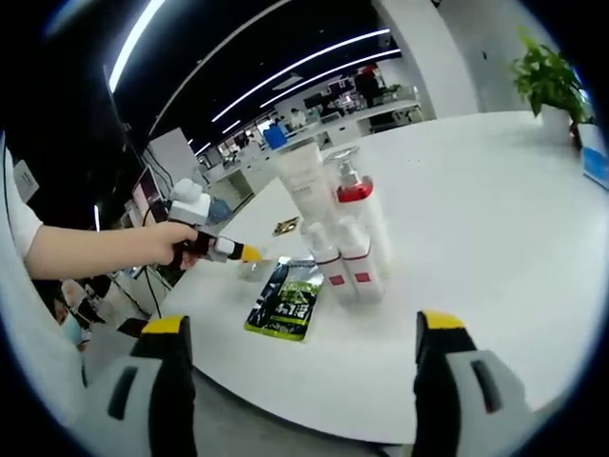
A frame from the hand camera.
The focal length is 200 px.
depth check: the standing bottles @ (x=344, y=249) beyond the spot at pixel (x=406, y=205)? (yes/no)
No.
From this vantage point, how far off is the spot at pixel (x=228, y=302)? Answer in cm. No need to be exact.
35 cm.
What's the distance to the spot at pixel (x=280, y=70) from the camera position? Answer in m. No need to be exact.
3.49 m.
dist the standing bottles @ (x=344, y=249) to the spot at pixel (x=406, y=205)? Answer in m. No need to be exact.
0.23 m.
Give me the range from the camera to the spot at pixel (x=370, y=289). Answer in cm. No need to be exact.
21 cm.
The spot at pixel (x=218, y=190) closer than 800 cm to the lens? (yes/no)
Yes.
